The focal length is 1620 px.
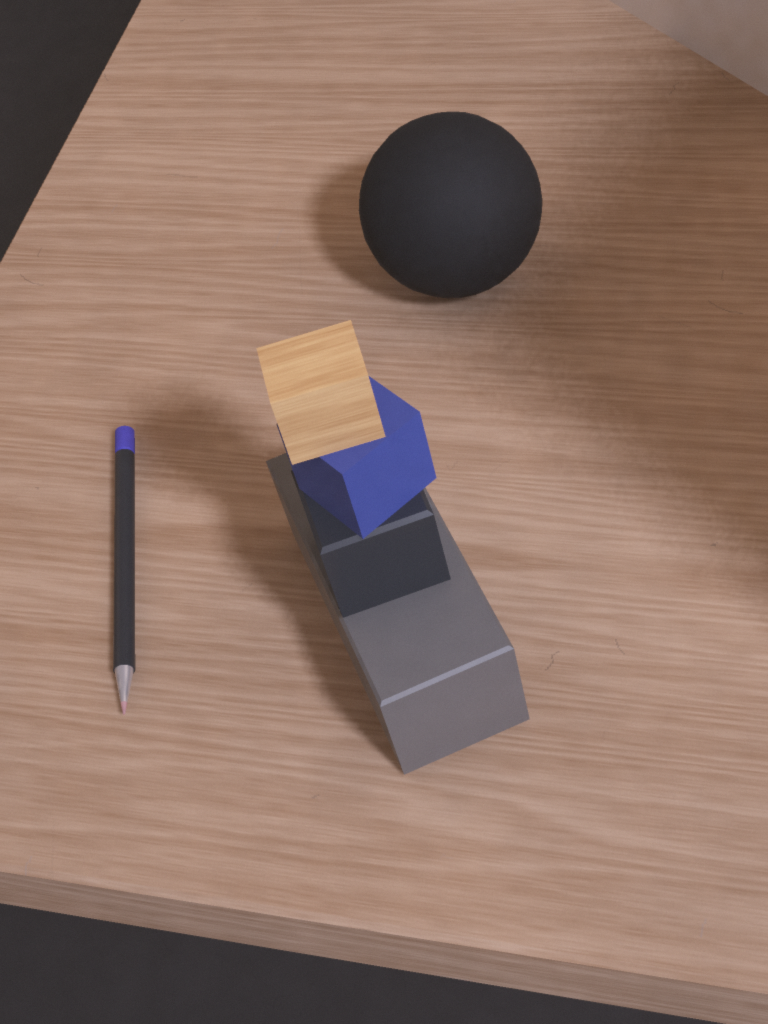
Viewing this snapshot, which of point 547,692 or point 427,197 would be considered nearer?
point 547,692

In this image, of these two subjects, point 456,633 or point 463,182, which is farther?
point 463,182

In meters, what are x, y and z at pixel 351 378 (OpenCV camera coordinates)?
(-0.008, -0.034, 0.414)

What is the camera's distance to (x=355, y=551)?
0.453m

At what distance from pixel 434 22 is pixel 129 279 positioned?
0.189m

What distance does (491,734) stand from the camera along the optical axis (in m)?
0.486

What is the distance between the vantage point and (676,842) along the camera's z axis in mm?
456

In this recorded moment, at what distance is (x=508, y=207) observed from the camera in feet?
1.849

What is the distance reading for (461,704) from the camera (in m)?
0.469

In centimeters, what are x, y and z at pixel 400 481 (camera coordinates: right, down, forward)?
(0.5, -0.8, 44.6)

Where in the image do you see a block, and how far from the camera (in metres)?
(320,392), 0.414 metres

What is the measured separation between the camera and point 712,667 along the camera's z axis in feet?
1.603

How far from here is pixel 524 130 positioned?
0.661 m

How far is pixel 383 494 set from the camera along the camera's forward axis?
44.4 centimetres

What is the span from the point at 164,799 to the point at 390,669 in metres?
0.089

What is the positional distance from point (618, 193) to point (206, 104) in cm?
19.7

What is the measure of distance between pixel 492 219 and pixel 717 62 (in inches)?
6.45

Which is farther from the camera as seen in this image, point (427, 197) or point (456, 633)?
point (427, 197)
